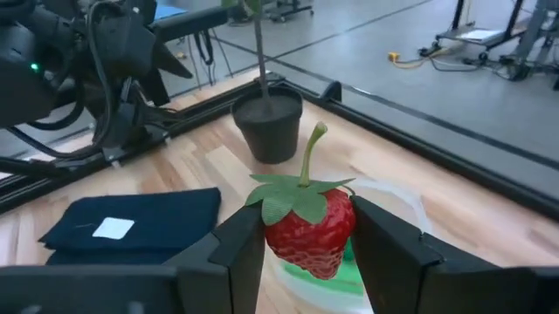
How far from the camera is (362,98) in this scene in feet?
8.214

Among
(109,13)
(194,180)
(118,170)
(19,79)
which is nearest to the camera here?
(19,79)

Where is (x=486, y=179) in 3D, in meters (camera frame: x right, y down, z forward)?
(0.288, 0.028, 0.395)

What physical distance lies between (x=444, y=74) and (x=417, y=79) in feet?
0.830

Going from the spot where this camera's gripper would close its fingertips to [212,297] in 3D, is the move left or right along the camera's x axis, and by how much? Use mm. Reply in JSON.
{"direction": "left", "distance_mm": 22}

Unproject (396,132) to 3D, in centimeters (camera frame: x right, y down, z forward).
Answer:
(20.3, -4.8, 50.2)

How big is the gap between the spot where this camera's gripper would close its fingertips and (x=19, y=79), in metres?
0.248

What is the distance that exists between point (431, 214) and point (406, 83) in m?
2.546

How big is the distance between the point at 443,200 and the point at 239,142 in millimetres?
365

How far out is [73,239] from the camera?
0.393 m

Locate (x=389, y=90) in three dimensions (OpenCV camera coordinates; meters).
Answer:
(0.982, -0.623, 2.559)

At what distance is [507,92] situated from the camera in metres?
2.270

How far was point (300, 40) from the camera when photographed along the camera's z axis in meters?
3.898

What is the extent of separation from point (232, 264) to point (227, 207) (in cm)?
38.4

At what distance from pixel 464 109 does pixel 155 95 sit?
2212 mm

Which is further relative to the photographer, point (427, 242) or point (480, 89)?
point (480, 89)

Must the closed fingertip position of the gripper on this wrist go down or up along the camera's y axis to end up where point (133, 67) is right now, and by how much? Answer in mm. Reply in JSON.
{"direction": "up", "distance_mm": 111}

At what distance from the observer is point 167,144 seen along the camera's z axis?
595 millimetres

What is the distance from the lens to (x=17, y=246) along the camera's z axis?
423 mm

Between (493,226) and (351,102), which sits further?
(351,102)

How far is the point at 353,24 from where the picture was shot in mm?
4103

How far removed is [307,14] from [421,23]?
1.990 meters

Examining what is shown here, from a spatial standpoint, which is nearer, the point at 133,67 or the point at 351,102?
the point at 133,67

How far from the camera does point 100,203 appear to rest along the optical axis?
446 millimetres

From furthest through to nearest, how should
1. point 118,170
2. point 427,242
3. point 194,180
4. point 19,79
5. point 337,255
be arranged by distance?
point 118,170, point 194,180, point 19,79, point 337,255, point 427,242

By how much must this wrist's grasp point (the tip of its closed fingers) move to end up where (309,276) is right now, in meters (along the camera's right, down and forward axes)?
(0.018, 0.099, 0.174)

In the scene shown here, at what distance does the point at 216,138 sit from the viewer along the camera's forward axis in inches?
23.24
